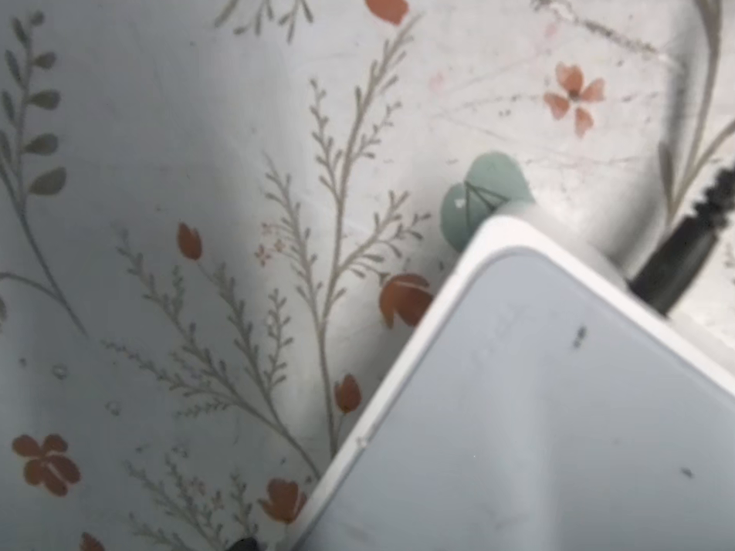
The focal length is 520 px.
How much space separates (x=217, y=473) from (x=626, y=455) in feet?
0.32

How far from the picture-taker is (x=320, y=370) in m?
0.12

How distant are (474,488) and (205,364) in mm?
69

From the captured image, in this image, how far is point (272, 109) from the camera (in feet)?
0.36

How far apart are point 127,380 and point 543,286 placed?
0.338ft

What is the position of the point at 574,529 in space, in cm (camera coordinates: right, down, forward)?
(3.5, 4.0, 8.1)

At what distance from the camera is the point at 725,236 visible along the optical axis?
8.2 centimetres

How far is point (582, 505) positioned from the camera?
0.262 feet

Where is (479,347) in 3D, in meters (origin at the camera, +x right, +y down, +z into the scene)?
(0.018, 0.011, 0.079)

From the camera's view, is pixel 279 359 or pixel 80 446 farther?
pixel 80 446

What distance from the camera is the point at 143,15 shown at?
115 millimetres

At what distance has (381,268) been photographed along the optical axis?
0.357 ft

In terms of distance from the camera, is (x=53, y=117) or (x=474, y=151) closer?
(x=474, y=151)

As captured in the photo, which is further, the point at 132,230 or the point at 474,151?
the point at 132,230

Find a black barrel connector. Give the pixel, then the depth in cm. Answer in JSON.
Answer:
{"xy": [675, 264], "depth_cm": 8.4}

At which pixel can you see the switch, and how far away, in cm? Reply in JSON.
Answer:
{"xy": [540, 447], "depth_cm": 8.0}

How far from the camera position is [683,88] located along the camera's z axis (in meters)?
0.08

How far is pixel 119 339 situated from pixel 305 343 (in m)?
0.04

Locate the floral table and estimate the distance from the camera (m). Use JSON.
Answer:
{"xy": [50, 46], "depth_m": 0.124}

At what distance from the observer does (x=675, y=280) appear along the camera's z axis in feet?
0.28
